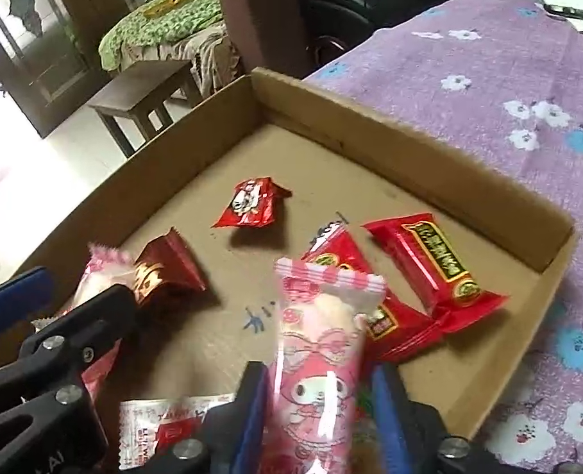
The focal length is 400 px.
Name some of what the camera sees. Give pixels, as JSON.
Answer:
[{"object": "shallow cardboard tray", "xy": [426, 135]}]

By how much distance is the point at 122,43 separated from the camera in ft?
5.982

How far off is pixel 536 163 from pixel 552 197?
0.026 meters

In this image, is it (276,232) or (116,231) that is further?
(116,231)

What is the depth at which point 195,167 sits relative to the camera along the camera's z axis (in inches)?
9.29

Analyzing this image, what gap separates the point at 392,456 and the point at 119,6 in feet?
10.564

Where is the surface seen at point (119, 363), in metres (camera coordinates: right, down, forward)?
(-0.085, 0.060, 0.173)

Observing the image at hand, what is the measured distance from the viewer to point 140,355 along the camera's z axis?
0.173m

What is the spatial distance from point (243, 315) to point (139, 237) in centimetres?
9.1

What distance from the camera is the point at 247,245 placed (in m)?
0.196

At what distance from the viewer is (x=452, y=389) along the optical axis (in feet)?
0.437

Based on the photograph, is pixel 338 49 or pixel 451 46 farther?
pixel 338 49

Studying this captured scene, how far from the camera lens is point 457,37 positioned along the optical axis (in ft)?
0.924

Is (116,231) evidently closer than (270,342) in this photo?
No

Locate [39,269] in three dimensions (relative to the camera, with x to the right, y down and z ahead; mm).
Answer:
(-114, 12, 151)

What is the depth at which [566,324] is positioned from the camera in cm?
13.7

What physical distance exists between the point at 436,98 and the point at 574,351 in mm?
180

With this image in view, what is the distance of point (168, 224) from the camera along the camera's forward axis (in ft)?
0.723
